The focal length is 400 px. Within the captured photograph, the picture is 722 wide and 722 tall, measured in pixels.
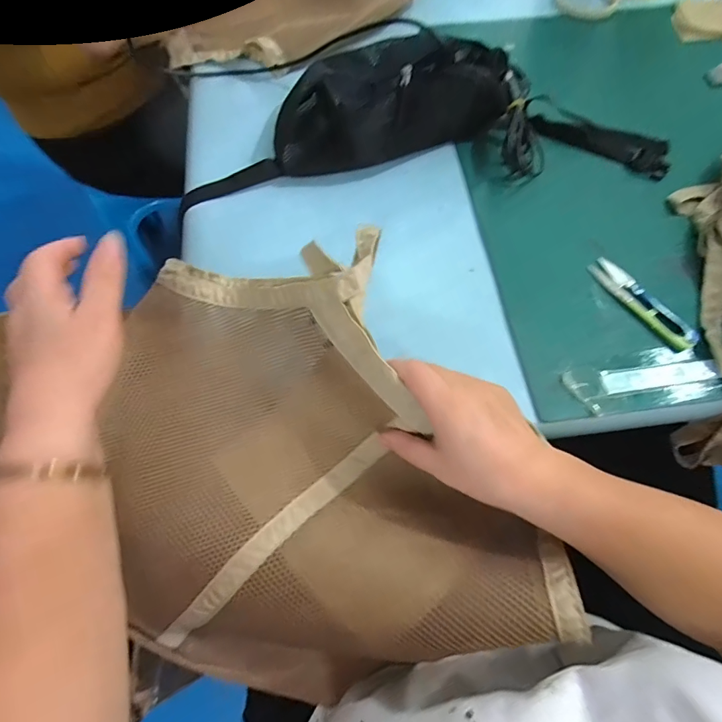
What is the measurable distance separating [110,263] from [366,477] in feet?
0.81

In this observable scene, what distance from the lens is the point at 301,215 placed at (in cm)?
47.6

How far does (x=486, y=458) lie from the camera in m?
0.26

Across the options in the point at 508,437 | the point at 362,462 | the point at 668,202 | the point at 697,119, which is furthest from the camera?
the point at 697,119

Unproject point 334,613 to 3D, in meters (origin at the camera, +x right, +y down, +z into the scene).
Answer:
(-0.019, 0.183, 0.286)

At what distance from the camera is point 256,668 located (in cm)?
39.3

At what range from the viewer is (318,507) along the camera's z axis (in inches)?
12.50

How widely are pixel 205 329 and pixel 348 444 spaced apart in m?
0.17

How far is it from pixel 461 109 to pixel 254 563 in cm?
50.6

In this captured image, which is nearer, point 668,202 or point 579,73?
point 668,202

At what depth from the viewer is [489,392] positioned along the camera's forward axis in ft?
0.93

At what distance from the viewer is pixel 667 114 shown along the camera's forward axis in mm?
524

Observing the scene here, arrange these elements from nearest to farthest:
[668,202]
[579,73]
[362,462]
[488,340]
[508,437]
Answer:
[508,437] < [362,462] < [488,340] < [668,202] < [579,73]

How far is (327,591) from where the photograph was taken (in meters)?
0.29

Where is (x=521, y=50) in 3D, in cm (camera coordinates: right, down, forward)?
(23.7, -45.8, 58.4)

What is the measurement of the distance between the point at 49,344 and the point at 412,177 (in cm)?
39.6

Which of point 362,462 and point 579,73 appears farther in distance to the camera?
point 579,73

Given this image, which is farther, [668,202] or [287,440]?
[668,202]

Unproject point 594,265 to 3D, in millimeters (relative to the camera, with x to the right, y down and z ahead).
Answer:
(250, -103, 425)

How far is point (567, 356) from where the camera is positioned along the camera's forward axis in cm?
38.3

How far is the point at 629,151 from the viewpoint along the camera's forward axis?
0.47 metres

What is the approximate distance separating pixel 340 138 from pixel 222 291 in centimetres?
23.1

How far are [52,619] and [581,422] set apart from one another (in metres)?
0.41
